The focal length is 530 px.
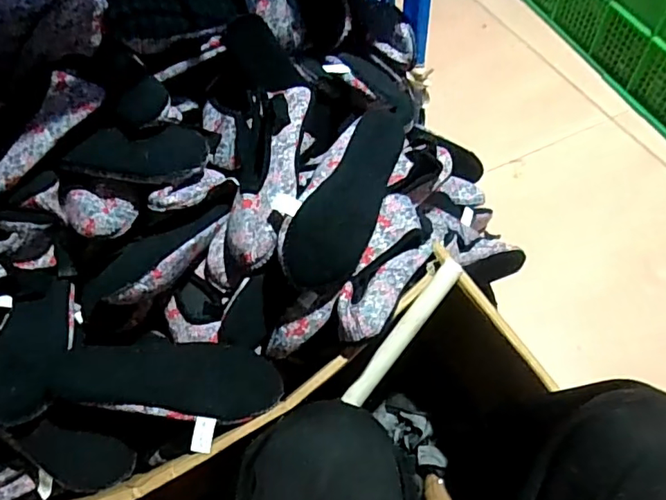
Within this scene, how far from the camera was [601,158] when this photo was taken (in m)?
1.147

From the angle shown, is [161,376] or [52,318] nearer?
[161,376]

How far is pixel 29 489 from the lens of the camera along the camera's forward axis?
64.0 centimetres

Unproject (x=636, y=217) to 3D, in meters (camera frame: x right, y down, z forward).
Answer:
(0.592, -0.064, 1.042)

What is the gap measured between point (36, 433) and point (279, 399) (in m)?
0.307

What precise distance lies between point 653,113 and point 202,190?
1.097m

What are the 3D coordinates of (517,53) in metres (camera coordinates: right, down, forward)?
(0.491, -0.523, 1.422)

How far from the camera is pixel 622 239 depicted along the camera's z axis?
1016 mm

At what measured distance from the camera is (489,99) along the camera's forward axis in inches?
51.85

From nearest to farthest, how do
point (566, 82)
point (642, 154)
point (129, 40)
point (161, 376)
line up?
point (161, 376) < point (129, 40) < point (642, 154) < point (566, 82)

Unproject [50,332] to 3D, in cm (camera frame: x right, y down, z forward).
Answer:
(-35.0, 10.3, 66.2)

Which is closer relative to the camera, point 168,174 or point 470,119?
point 168,174

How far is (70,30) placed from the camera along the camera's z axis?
0.721 meters

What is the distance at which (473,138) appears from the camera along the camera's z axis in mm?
1231

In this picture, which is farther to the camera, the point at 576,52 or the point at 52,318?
the point at 576,52

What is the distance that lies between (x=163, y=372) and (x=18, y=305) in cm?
24.6

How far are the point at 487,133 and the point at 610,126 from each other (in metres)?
0.282

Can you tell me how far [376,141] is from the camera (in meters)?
0.671

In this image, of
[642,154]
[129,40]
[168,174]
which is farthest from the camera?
[642,154]

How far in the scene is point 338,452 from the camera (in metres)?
0.426

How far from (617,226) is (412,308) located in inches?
23.90

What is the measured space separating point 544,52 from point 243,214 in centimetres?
113.6

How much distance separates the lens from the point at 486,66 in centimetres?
138.8
